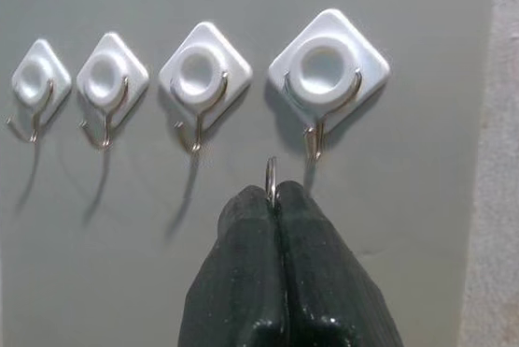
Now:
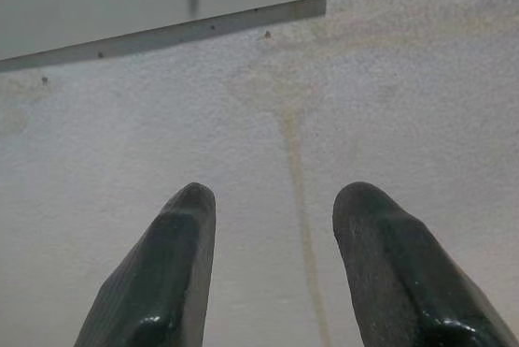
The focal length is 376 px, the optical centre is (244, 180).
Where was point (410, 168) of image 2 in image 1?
out of view
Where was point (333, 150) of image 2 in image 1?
out of view
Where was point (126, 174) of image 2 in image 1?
out of view
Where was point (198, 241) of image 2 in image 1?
on the gripper
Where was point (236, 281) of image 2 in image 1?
out of view
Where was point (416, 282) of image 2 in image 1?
on the gripper
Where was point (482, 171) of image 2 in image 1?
out of view
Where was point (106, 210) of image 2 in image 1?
out of view
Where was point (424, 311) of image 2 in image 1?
on the gripper
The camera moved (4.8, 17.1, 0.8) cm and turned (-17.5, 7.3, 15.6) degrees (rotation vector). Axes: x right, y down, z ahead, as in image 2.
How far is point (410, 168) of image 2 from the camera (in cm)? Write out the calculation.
In image 1: out of view, so can't triangulate
Estimated depth ≈ 23.8 cm
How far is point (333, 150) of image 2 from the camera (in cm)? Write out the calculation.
In image 1: out of view, so can't triangulate
Estimated depth ≈ 24.4 cm
